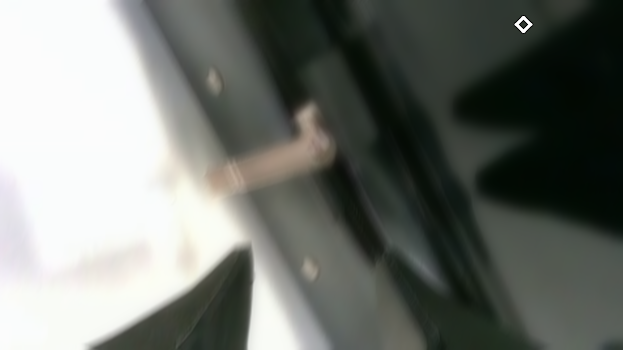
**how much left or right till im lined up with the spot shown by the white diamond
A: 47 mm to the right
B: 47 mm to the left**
A

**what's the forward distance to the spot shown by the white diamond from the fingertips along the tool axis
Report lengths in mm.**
19 mm

